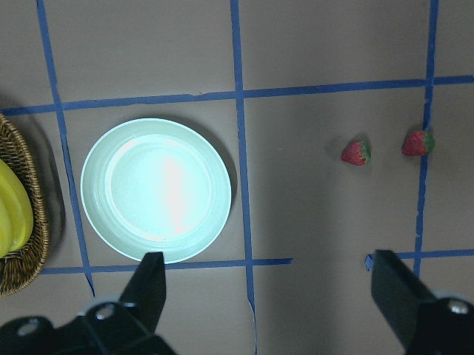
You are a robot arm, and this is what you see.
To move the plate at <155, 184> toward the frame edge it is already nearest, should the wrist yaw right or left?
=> right
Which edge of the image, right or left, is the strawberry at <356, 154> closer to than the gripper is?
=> right
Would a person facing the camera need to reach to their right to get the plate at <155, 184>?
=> yes
